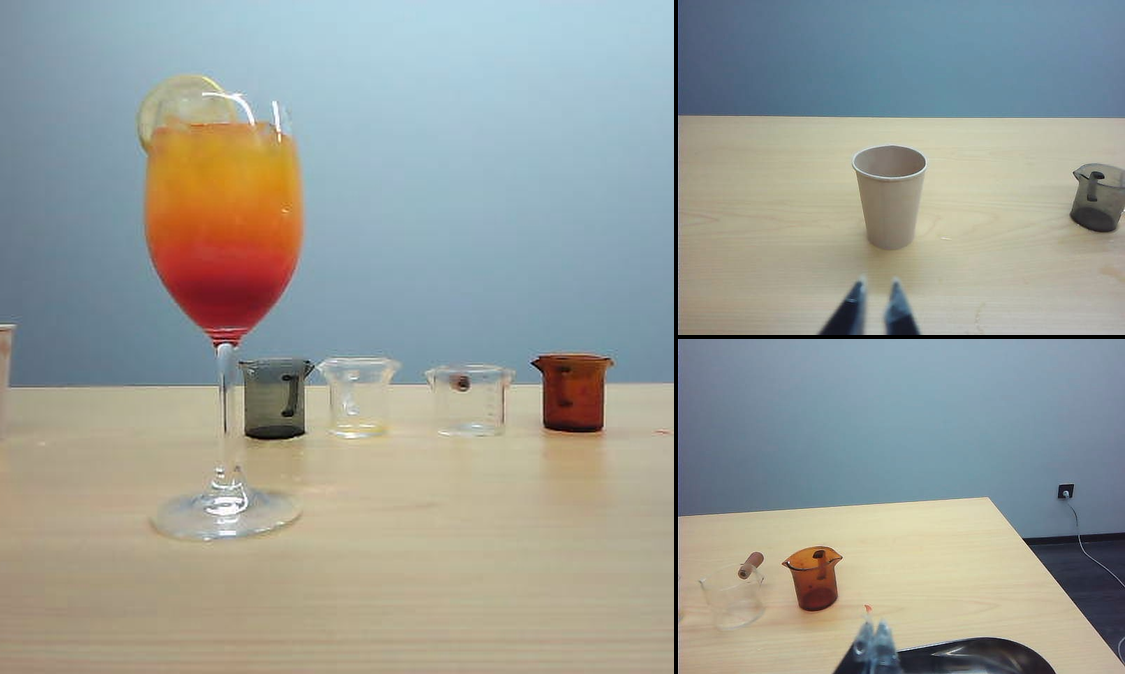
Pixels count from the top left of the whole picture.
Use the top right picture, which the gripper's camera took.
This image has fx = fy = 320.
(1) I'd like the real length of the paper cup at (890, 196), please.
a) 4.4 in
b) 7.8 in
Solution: a
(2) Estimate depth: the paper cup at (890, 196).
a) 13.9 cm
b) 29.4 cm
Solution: b
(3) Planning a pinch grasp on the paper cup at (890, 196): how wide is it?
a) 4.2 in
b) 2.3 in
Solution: b
